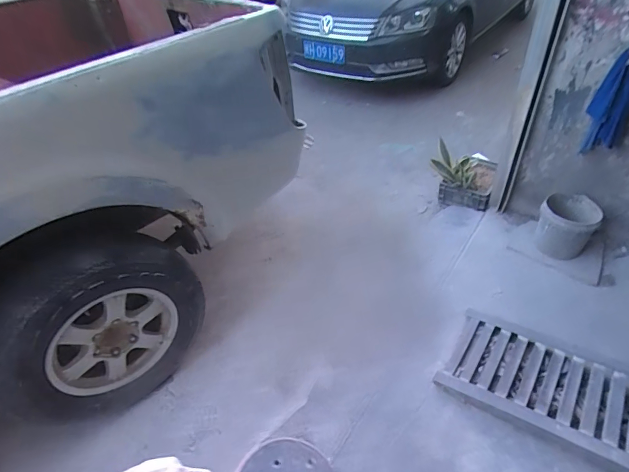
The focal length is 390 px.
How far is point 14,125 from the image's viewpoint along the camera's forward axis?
713 mm

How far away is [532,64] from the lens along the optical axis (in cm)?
112.1

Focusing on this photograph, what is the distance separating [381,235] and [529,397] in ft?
2.944

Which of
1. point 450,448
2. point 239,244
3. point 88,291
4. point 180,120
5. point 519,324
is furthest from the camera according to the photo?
point 239,244

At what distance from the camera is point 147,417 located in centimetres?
136.5

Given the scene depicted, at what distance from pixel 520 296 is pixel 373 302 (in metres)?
0.567

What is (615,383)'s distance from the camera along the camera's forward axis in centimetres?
109.3

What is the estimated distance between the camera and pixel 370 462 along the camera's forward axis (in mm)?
1202

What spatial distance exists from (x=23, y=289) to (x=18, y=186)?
284 millimetres

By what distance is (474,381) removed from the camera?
1267 mm

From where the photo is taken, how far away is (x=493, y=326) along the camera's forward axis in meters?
1.365

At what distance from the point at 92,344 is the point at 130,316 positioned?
0.121 metres

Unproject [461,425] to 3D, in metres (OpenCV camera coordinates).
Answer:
(0.474, 0.610, 1.213)

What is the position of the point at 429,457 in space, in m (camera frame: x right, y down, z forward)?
(0.361, 0.693, 1.180)

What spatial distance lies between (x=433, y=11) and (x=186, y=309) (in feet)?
4.261

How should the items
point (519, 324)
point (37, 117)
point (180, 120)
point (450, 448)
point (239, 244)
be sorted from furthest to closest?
1. point (239, 244)
2. point (519, 324)
3. point (450, 448)
4. point (180, 120)
5. point (37, 117)

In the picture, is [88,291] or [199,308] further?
[199,308]

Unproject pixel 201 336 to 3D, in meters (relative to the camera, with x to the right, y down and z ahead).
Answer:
(-0.451, 0.409, 1.596)

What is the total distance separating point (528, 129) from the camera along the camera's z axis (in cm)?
129.0

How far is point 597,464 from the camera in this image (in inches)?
39.72

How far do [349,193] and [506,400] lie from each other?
1.118 meters

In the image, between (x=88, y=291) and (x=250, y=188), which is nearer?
(x=88, y=291)

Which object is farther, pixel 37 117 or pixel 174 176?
pixel 174 176
